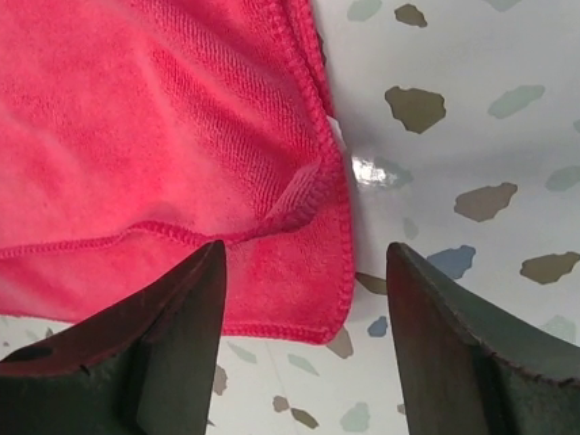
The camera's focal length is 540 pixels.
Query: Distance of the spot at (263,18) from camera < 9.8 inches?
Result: yes
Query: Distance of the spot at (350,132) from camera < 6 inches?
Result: no
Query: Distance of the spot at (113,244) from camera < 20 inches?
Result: yes
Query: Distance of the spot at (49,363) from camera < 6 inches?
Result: yes
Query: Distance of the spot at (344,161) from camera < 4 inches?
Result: no
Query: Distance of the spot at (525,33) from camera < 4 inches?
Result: no
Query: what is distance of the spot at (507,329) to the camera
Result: 3.4 inches
